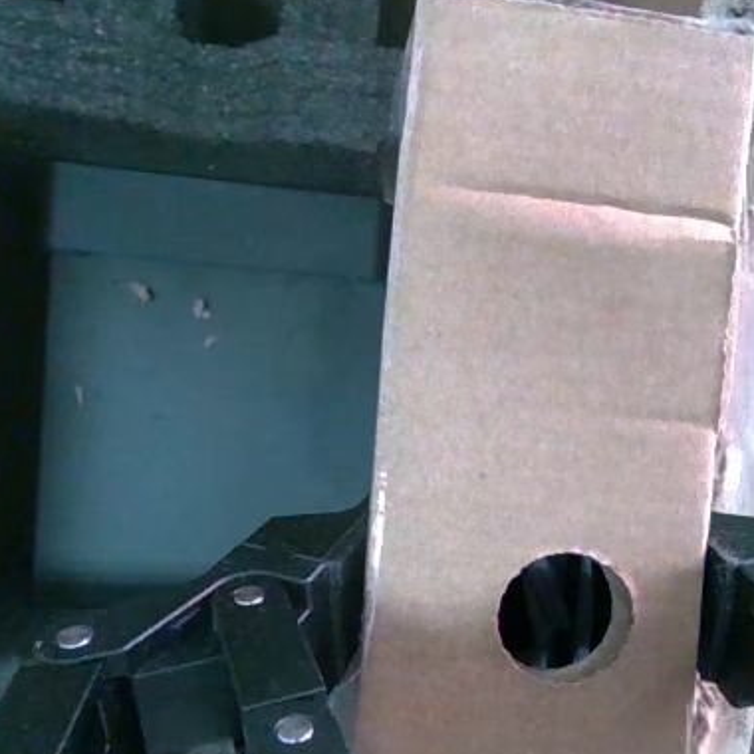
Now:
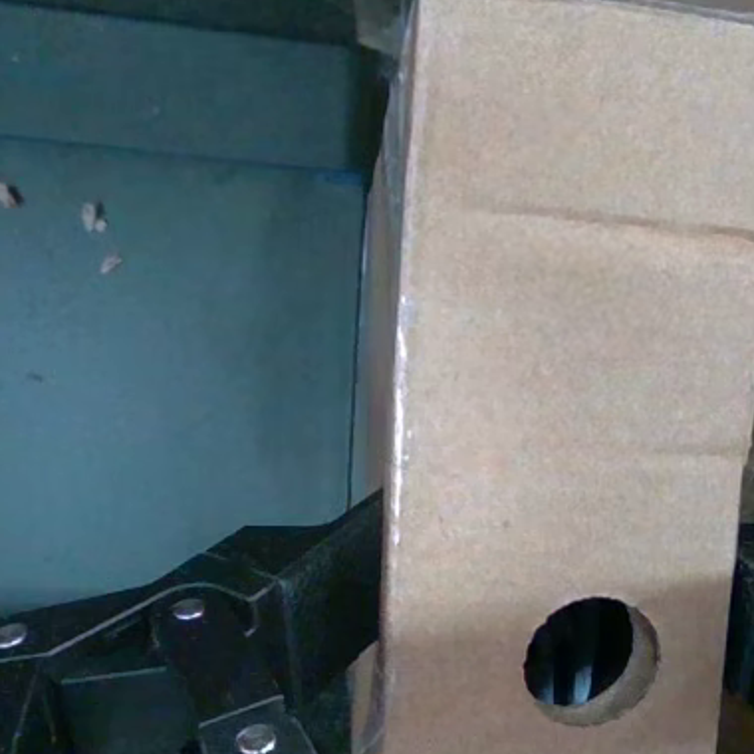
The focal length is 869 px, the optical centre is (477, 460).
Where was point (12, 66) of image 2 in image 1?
[158, 212]
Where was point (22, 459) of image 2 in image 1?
[145, 473]
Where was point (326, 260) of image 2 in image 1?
[359, 340]
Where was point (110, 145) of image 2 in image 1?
[217, 262]
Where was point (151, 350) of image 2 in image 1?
[237, 399]
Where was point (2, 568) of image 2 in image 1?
[126, 551]
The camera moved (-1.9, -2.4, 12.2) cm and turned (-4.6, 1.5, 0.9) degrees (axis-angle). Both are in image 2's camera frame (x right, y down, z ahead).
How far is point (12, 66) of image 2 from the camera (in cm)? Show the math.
In image 1: (158, 212)
Lens distortion: small
Corrected for the turn = (158, 212) rotated by (4.6, -1.5, -0.9) degrees = (118, 137)
Disparity in x = 118 − 12 = 106 px
Pixels from centre = 118 − 477 = -359 px
Depth = (focal length × move right − pixels from centre × move ahead) / disparity = (869 × (-1.9) − (-359) × 12.2) / 106 = (-1651.1 − (-4379.8)) / 106 = 2728.7 / 106 = 25.7 cm
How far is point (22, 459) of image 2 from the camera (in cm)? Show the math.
In image 1: (145, 473)
Lens distortion: small
Corrected for the turn = (145, 473) rotated by (4.6, -1.5, -0.9) degrees = (118, 408)
Disparity in x = 118 − 22 = 96 px
Pixels from centre = 118 − 477 = -359 px
Depth = (focal length × move right − pixels from centre × move ahead) / disparity = (869 × (-1.9) − (-359) × 12.2) / 96 = (-1651.1 − (-4379.8)) / 96 = 2728.7 / 96 = 28.4 cm
